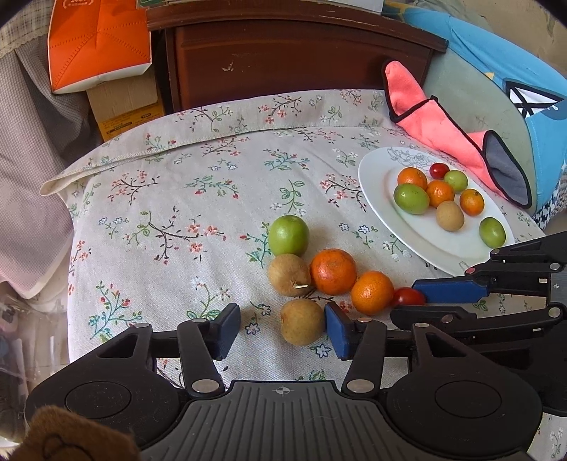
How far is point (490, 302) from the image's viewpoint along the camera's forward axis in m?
0.186

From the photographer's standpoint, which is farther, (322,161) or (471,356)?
(322,161)

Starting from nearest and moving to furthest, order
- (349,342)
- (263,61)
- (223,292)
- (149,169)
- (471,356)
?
1. (471,356)
2. (349,342)
3. (223,292)
4. (149,169)
5. (263,61)

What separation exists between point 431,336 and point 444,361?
0.082ft

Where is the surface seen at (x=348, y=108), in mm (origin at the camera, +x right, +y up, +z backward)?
(97, 206, -354)

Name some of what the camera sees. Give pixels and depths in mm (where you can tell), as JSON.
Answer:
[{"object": "orange box", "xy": [95, 39]}, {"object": "blue cushion", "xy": [513, 71]}, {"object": "dark wooden cabinet", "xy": [284, 57], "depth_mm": 297}, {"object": "stemmed brown fruit", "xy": [289, 274], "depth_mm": 170}, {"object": "green fruit", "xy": [287, 235], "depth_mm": 185}, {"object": "pink cloth", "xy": [443, 127], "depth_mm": 358}]

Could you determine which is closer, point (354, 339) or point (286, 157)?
point (354, 339)

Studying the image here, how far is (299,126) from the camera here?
34.3 cm

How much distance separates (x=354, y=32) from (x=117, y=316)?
0.447 metres

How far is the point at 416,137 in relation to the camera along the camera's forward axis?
1.256ft

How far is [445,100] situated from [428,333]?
0.513 meters

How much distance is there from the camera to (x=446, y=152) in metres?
0.359

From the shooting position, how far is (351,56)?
1.066 ft

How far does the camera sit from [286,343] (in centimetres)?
16.3

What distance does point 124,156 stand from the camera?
0.859 feet

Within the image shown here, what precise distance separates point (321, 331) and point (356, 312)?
3.6 centimetres

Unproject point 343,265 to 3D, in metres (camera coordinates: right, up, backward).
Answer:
(0.039, -0.013, -0.173)

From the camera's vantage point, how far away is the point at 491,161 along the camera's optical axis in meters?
0.329
